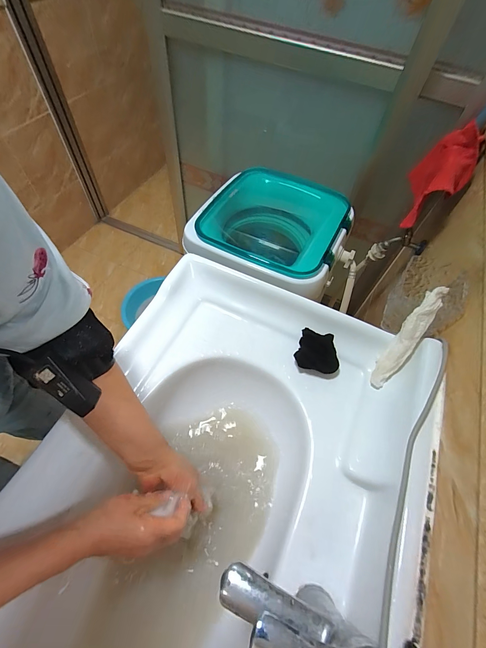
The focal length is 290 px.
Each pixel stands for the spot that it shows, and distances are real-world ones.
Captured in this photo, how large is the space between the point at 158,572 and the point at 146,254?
1.47 meters

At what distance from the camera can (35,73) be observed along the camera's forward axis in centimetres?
110.6

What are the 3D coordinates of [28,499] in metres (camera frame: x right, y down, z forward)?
(-0.267, 0.219, 0.363)

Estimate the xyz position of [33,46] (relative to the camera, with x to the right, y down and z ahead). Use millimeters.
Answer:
(-752, -997, 1048)

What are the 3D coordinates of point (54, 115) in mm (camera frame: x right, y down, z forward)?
(-784, -866, 1210)

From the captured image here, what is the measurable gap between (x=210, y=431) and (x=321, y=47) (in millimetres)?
1020

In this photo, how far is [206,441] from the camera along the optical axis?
0.52 metres

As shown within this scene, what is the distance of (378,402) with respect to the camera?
0.48 meters

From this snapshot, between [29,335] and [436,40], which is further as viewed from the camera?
[436,40]

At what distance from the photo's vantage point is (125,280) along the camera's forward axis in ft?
4.96

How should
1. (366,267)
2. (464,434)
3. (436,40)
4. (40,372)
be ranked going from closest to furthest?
(40,372), (464,434), (436,40), (366,267)

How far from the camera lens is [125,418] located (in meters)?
0.36

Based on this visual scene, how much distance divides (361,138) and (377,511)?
1.22 meters

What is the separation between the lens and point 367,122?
3.351ft

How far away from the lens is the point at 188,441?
20.35 inches

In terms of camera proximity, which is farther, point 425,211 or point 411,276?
point 425,211

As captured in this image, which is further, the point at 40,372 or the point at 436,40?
the point at 436,40

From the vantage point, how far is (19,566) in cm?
27.8

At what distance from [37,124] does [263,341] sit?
1425mm

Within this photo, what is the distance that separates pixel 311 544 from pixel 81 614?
1.004 ft

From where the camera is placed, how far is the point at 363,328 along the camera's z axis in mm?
522

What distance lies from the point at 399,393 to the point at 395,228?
84.8 cm

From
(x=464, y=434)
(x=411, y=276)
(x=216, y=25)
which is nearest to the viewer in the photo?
(x=464, y=434)
